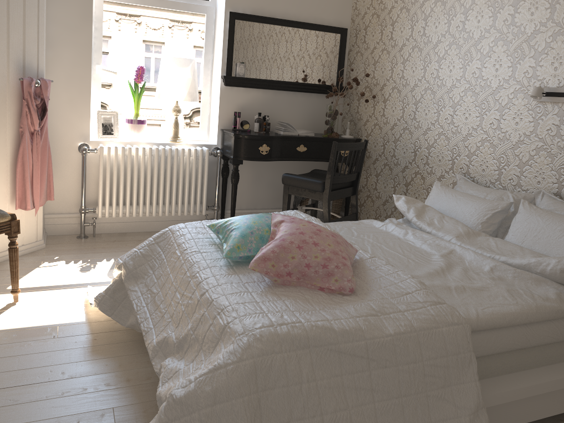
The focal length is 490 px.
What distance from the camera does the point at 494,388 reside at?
1.59 metres

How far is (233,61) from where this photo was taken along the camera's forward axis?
148 inches

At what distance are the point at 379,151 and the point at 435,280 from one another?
207cm

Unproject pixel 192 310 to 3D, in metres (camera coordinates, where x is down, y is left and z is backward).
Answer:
(0.32, 0.29, -1.65)

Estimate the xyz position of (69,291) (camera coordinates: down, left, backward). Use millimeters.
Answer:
(426, 1142, -2679)

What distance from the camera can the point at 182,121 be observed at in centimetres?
399

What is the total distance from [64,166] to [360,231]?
224cm

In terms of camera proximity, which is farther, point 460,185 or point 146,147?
point 146,147

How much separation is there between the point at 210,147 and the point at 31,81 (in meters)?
1.39

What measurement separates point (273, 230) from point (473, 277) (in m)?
0.80

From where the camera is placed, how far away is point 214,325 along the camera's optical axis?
57.4 inches

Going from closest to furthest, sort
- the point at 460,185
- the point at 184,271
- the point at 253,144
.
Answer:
1. the point at 184,271
2. the point at 460,185
3. the point at 253,144

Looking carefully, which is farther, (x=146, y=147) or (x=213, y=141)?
(x=213, y=141)

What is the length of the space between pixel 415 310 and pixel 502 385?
39 centimetres

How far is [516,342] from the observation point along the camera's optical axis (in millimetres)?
1682

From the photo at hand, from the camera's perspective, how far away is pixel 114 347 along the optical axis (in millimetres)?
2178

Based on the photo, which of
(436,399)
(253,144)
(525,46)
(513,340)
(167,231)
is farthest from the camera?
(253,144)

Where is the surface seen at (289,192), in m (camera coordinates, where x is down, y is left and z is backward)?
(-0.13, -0.05, -3.41)

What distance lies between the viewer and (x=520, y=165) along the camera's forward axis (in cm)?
260

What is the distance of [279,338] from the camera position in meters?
1.33

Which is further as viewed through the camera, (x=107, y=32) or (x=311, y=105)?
(x=311, y=105)

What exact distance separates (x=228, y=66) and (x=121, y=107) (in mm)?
896

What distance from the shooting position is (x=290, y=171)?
4208mm
